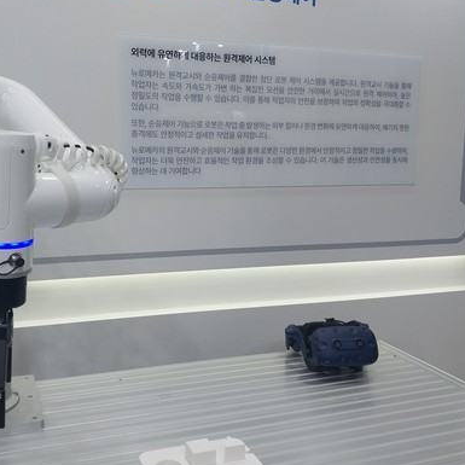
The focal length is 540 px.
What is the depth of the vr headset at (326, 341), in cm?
168.5
